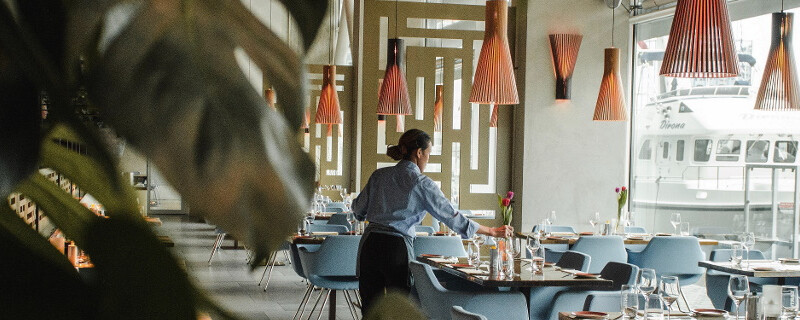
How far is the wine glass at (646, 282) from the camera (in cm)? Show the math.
Edges: (646, 268), (646, 296)
Actual size ≈ 13.0 cm
Size in pixels = 296 − 268 = 28 px
Focal length ≈ 920 px
Distance = focal length × actual size / size in pixels = 920 × 13.0 / 28 = 427.1 cm
